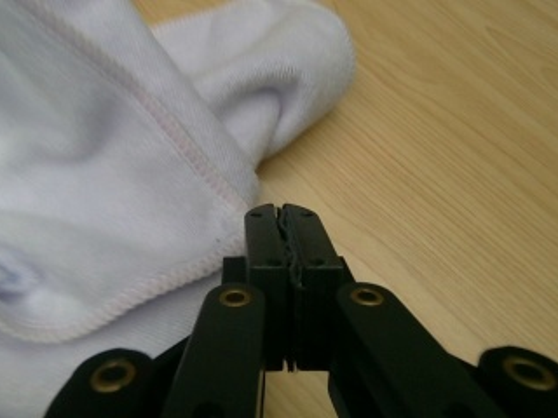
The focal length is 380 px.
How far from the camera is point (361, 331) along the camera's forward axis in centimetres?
6.2

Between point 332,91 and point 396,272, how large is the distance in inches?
3.41

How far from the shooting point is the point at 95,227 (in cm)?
14.0

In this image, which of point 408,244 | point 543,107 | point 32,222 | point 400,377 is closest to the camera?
point 400,377

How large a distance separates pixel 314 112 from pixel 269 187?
4.1 centimetres

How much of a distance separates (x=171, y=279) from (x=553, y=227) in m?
0.177

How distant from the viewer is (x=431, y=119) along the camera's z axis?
0.203 meters

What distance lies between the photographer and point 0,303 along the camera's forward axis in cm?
11.8

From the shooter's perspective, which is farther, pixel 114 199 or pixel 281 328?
pixel 114 199

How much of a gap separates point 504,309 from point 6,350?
0.622 feet

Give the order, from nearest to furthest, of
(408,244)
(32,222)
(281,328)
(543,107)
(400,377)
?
(400,377) → (281,328) → (32,222) → (408,244) → (543,107)

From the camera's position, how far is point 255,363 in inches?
2.14

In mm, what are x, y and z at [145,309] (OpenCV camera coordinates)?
(-45, 34, 125)

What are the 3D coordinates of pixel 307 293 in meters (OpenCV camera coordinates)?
(0.006, 0.017, 0.078)

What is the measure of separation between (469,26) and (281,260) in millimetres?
226

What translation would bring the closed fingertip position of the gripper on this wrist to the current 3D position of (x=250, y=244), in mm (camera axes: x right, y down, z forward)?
(-6, 2, -26)

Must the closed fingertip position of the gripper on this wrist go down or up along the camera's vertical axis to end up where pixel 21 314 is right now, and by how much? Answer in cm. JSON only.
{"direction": "down", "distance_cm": 2.8}

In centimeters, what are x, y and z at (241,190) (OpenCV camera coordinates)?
(-1.6, -0.7, 15.3)

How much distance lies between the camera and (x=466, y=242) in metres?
0.178

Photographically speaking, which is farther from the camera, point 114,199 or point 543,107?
point 543,107

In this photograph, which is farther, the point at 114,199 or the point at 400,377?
the point at 114,199

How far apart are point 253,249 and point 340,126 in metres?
0.125

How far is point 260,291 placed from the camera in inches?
2.85

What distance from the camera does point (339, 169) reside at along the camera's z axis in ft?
0.601

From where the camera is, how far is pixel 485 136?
20.4cm

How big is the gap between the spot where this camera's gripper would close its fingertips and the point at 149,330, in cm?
5.5

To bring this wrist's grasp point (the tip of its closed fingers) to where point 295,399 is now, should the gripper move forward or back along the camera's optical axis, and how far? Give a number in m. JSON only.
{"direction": "forward", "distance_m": 0.030}
